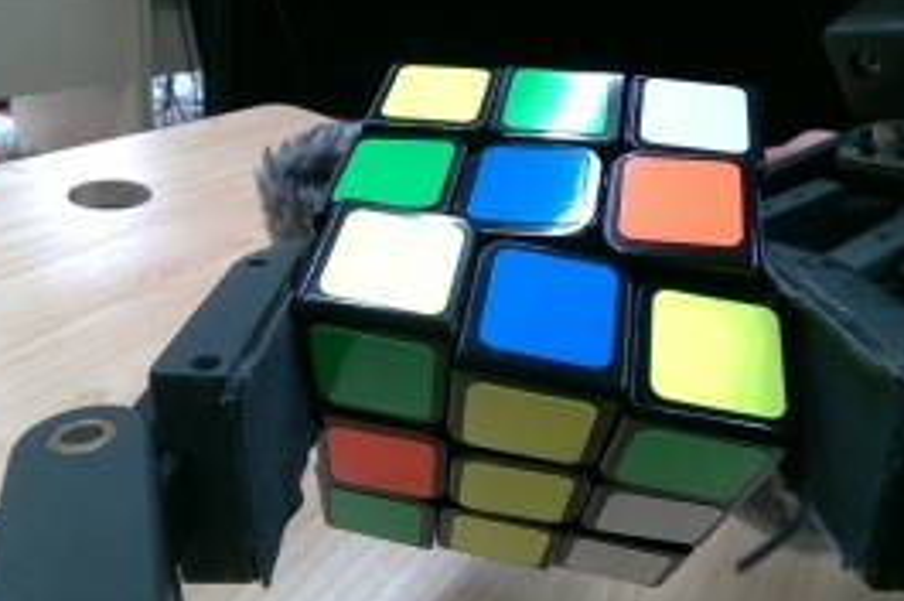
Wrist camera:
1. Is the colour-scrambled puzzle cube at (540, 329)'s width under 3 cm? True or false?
False
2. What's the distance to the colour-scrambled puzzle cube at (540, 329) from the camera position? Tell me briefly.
The distance between the lens and the colour-scrambled puzzle cube at (540, 329) is 8.5 cm.
